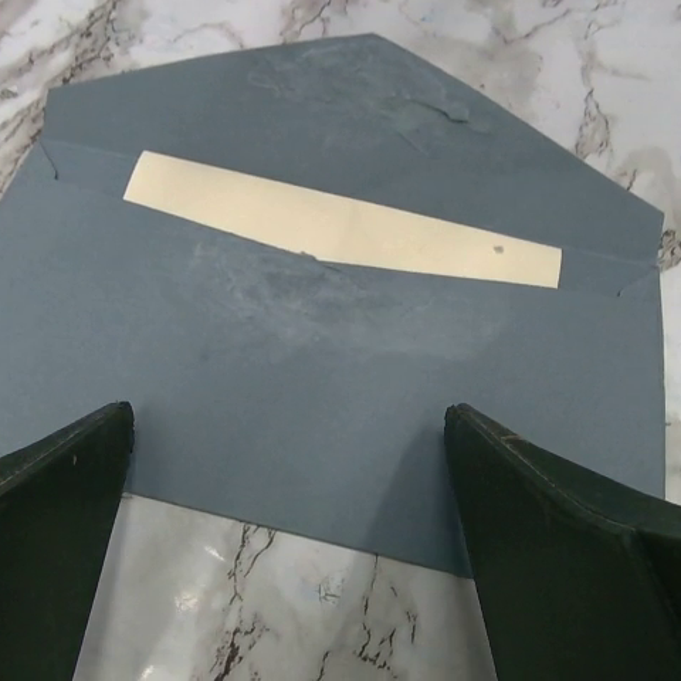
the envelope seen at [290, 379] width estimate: 8.7 inches
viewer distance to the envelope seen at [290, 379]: 6.4 inches
